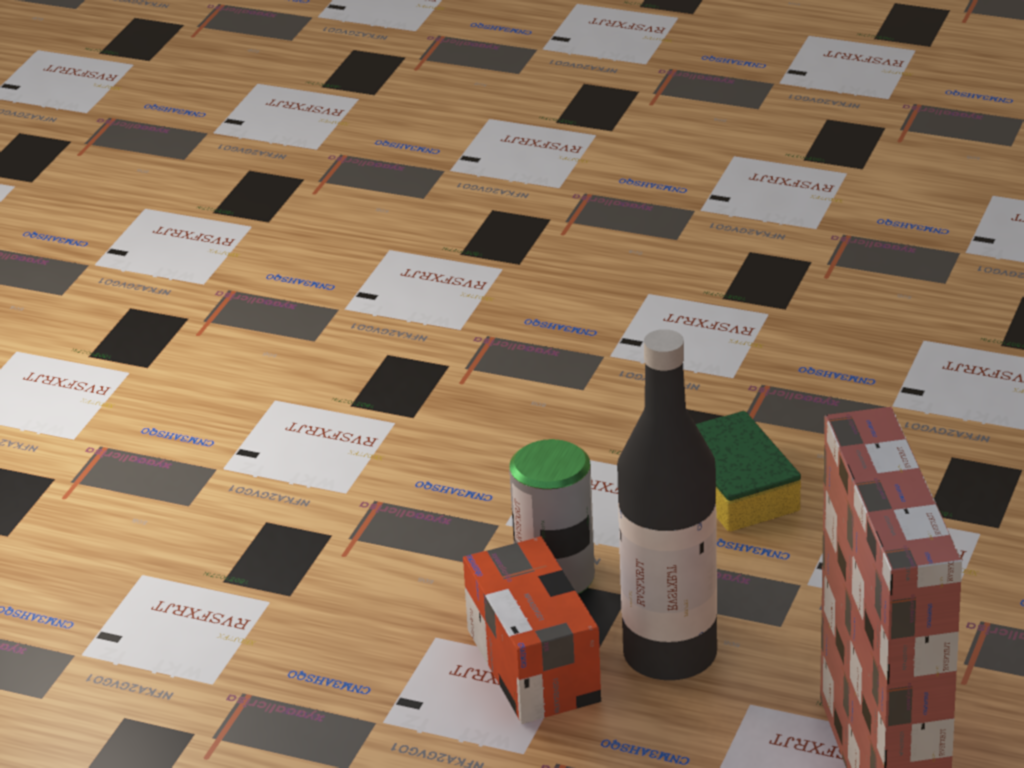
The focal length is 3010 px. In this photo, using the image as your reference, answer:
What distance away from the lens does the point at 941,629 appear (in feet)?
6.878

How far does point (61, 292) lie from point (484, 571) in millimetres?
699

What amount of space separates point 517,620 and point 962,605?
38.0cm

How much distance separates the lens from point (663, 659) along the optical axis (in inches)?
93.82

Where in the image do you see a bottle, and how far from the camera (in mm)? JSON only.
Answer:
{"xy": [667, 527], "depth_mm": 2307}

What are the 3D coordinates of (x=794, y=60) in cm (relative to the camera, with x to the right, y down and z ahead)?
(30.2, -34.6, 321.9)

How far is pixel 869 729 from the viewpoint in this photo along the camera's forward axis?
7.203ft

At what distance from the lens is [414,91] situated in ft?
10.503

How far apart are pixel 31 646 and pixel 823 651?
0.650m

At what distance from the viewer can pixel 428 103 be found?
3.179m

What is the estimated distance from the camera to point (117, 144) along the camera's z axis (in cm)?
313.7

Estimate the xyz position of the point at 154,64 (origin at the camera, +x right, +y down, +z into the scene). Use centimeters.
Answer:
(-38.9, -34.8, 327.7)

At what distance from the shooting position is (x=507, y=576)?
7.840 ft

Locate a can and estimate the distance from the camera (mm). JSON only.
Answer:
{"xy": [555, 504], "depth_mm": 2424}

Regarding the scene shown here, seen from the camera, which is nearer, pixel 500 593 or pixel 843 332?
pixel 500 593

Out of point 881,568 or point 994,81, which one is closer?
point 881,568

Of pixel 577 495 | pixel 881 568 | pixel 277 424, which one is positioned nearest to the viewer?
pixel 881 568

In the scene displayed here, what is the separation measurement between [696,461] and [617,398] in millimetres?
431

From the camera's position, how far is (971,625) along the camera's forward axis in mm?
2434
